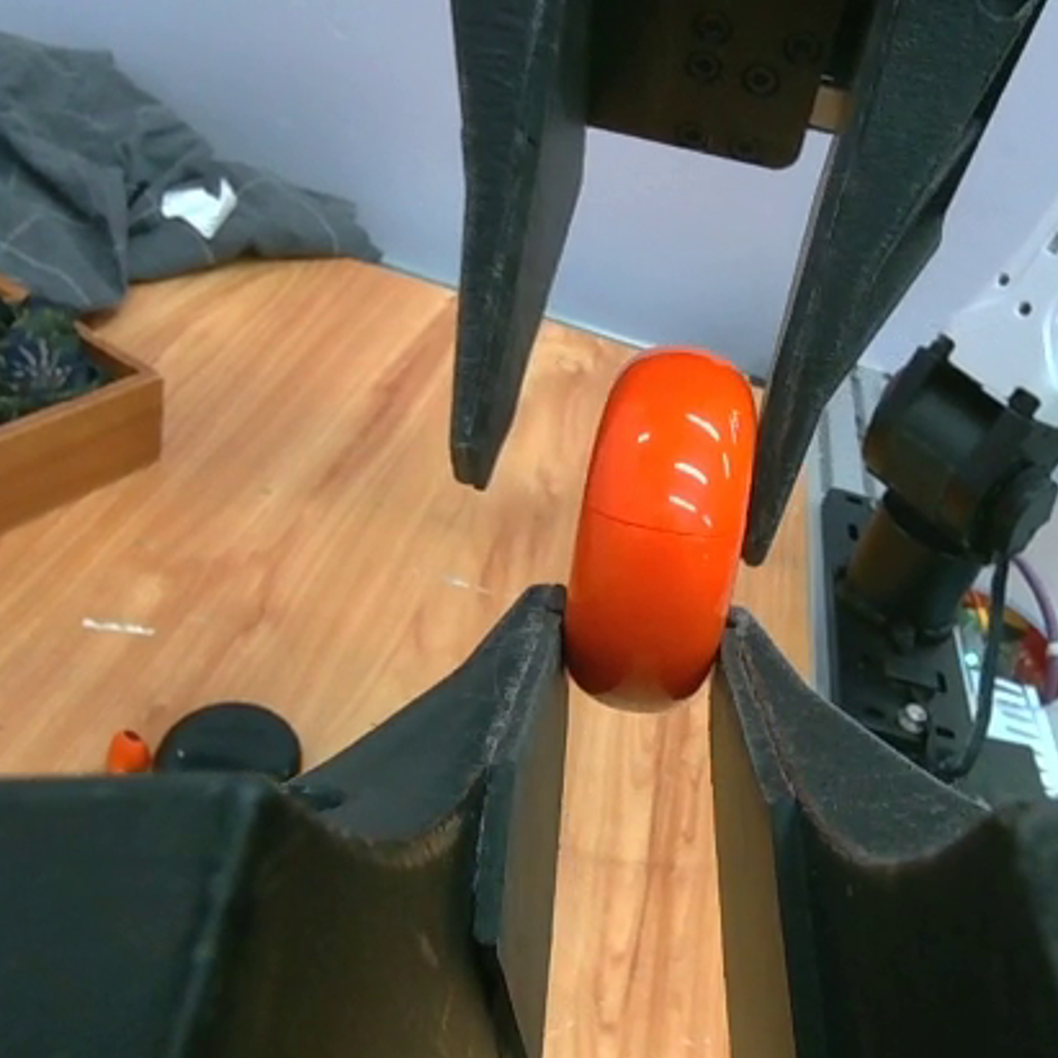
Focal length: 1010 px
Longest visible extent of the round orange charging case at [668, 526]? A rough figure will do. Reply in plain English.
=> The overall length of the round orange charging case at [668, 526] works out to 2 inches.
